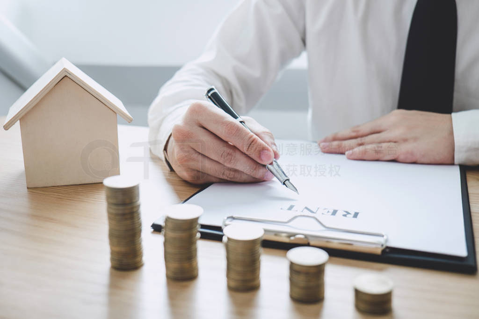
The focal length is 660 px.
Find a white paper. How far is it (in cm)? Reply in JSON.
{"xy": [352, 198], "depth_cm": 50.7}
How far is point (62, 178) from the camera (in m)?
0.55
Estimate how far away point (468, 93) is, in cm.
77.3
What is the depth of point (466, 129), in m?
0.62
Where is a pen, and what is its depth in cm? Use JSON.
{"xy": [234, 115], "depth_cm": 57.8}
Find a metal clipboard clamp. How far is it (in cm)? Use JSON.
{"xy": [319, 235], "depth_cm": 43.2}
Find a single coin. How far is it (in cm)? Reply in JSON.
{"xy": [307, 256], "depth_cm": 38.6}
